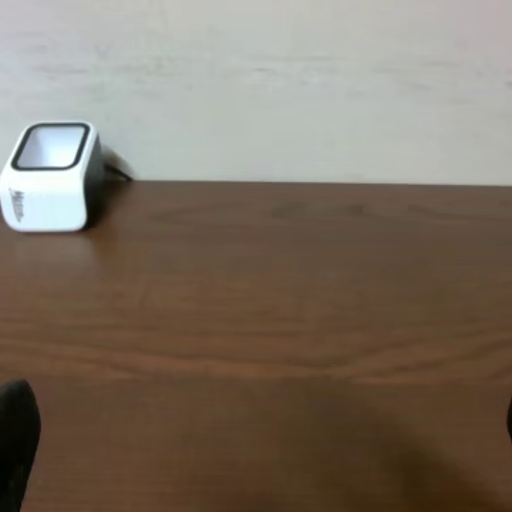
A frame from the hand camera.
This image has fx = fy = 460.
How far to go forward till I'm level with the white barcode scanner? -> 0.374 meters
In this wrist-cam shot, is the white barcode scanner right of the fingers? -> No
